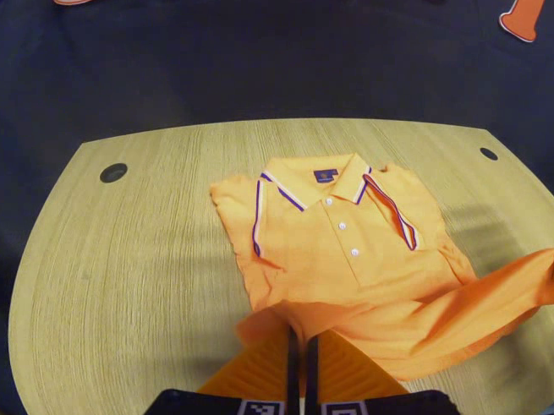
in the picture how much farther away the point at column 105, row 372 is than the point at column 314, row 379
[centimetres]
10.7
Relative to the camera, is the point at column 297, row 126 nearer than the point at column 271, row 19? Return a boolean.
false
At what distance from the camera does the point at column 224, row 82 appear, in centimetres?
48.7
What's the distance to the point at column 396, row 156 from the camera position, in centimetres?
48.7
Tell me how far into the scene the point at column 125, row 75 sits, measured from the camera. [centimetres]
43.2
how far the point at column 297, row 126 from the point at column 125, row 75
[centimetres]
39.8
